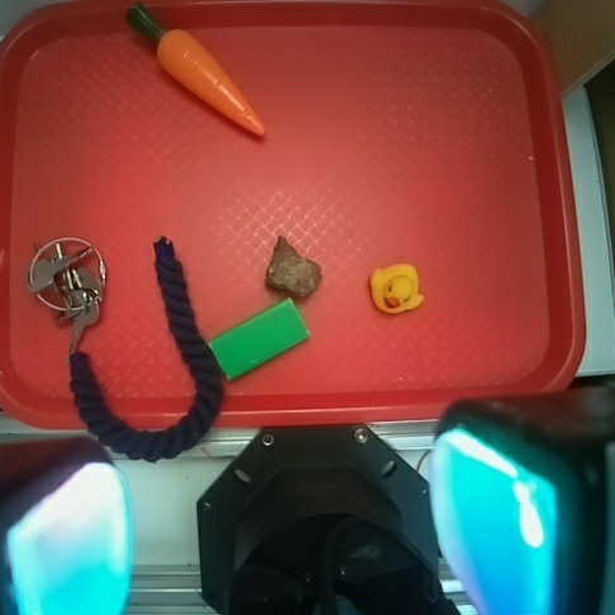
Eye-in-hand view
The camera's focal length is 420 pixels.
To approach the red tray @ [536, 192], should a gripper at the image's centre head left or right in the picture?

right

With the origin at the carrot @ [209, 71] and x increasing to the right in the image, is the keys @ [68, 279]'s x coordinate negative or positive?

negative

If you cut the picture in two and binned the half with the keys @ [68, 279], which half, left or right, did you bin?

left

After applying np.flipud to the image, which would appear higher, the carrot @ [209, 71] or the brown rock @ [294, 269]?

the brown rock

